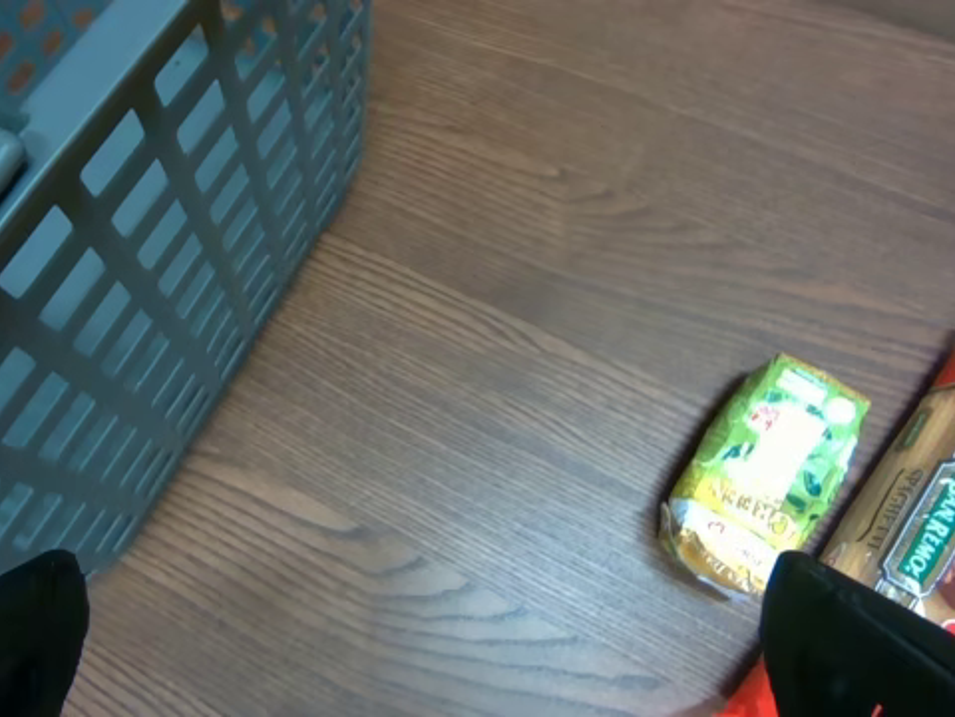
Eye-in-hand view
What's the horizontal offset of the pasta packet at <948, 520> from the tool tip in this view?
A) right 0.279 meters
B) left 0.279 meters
A
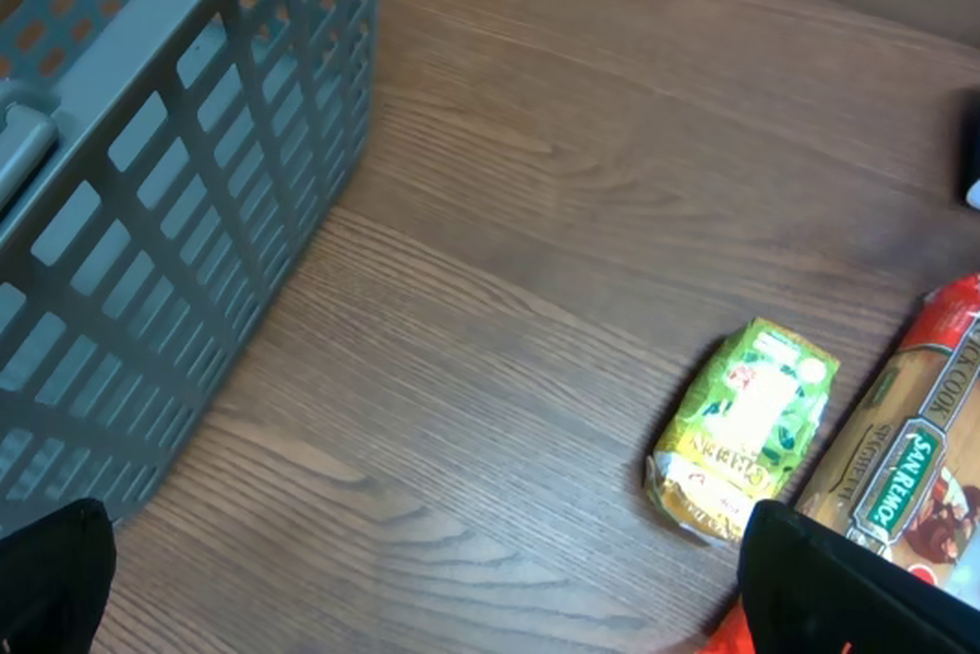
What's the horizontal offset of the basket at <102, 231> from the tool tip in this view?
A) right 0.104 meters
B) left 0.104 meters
B
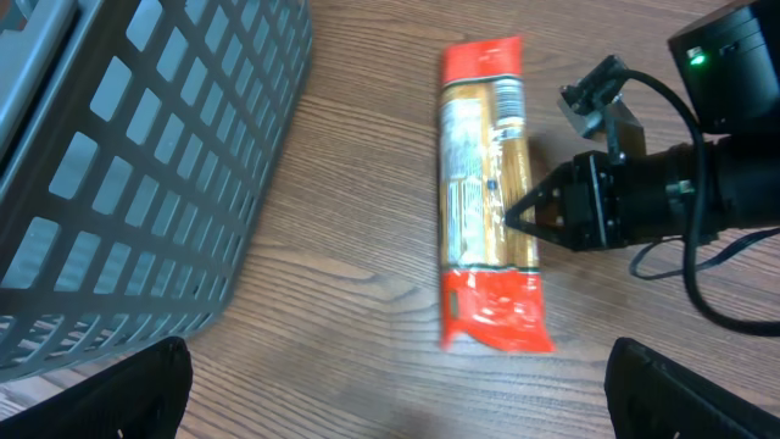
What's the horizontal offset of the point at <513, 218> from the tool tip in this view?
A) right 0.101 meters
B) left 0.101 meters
A
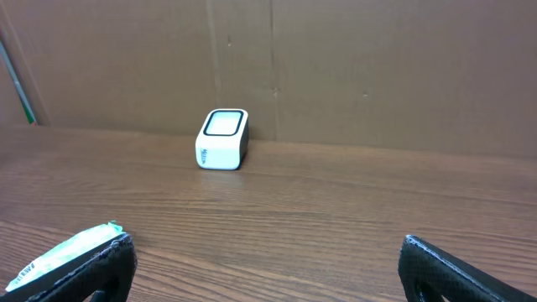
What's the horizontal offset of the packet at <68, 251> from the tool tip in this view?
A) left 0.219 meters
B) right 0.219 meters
A
